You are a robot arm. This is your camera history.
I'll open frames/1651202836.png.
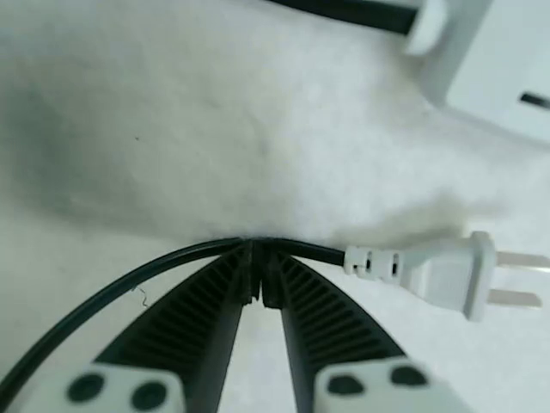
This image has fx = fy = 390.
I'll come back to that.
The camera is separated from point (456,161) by 13 centimeters.
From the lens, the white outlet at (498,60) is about 10 centimeters away.
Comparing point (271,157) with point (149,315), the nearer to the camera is point (149,315).
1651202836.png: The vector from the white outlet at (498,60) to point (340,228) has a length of 7 centimeters.
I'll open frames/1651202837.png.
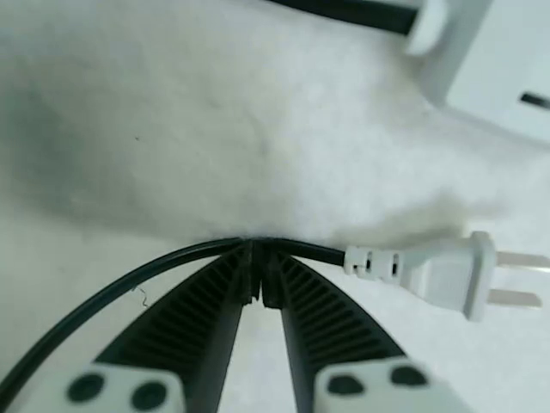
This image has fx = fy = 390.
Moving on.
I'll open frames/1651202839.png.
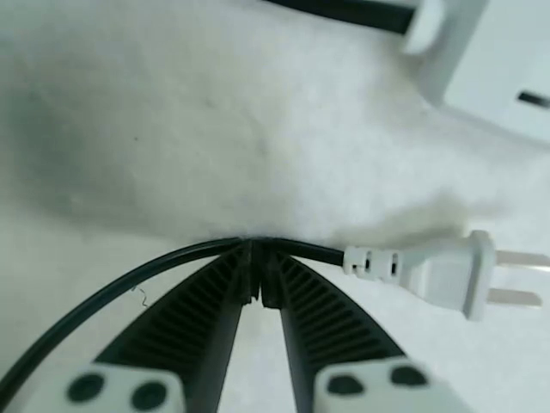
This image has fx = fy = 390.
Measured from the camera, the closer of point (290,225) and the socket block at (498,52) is the socket block at (498,52).
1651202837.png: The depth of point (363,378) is 8 centimeters.
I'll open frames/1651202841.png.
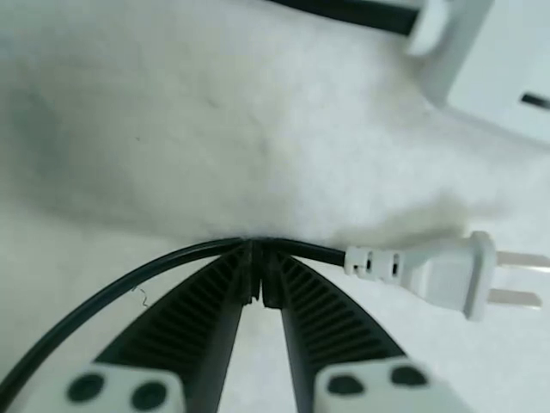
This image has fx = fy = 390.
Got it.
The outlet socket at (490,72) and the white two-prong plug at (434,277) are 7 centimeters apart.
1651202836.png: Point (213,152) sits 13 centimeters from the camera.
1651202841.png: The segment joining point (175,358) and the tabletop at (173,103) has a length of 8 centimeters.
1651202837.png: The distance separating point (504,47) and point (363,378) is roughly 9 centimeters.
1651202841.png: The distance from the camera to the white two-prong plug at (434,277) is 13 centimeters.
